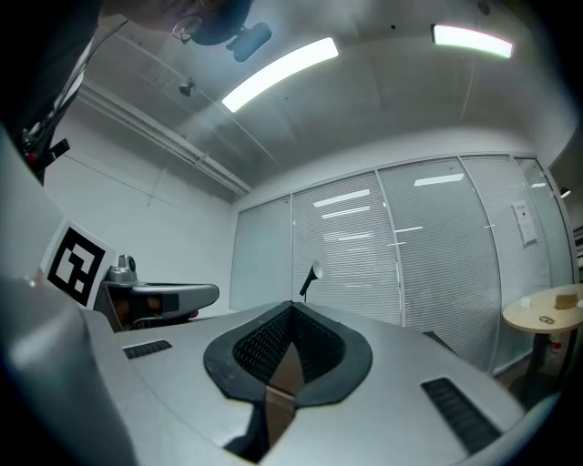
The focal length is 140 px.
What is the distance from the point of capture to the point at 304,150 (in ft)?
6.205

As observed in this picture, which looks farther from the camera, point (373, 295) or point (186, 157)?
point (186, 157)

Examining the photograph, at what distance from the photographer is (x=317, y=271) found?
1.043 meters

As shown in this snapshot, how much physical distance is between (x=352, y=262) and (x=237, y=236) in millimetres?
1667

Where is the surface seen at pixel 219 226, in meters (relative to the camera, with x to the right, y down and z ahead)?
(-1.125, -0.095, 1.977)

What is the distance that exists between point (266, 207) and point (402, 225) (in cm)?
163.3

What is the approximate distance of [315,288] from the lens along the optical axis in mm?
1274

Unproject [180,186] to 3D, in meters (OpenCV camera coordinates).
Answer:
(-1.562, -0.645, 1.553)

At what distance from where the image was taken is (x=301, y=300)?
4.288 ft

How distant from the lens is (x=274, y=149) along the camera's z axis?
2262mm

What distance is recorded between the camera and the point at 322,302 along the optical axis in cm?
119.7

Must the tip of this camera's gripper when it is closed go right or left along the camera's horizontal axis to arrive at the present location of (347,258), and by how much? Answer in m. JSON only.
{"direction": "right", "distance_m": 0.513}

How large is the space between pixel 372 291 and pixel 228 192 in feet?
8.199

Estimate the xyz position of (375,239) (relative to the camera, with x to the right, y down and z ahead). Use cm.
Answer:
(74.7, 6.8, 113.2)

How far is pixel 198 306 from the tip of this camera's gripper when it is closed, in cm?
11.1

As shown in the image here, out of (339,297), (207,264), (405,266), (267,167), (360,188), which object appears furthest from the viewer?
(267,167)

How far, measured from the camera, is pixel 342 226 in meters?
1.324

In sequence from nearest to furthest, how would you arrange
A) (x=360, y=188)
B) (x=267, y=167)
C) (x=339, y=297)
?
1. (x=339, y=297)
2. (x=360, y=188)
3. (x=267, y=167)

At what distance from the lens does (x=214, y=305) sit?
1588mm

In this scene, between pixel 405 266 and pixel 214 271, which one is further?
pixel 214 271

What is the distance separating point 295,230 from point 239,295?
3.818ft

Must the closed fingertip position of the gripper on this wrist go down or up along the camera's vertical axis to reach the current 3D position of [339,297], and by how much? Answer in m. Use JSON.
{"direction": "down", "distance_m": 0.535}

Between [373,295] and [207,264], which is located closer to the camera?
[373,295]

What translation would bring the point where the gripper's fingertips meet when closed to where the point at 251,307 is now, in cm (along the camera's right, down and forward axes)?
(-50.5, 88.2, 144.9)

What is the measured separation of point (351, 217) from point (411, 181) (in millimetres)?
729

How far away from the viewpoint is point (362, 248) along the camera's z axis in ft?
3.845

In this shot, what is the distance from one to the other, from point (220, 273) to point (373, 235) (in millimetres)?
1960
